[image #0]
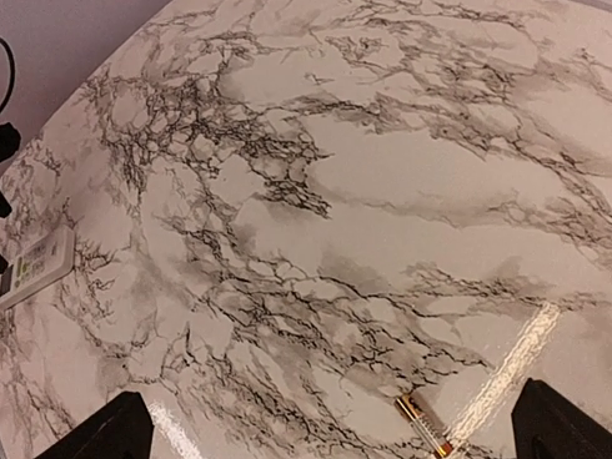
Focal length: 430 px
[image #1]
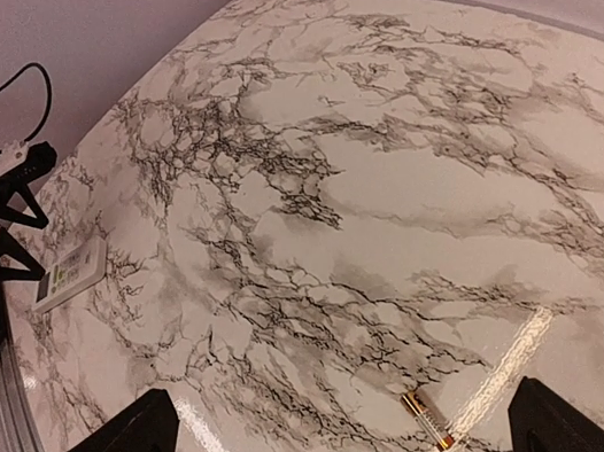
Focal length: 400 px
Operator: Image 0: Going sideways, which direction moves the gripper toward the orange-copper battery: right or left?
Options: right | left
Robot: right
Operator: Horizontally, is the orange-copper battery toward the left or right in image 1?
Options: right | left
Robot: right
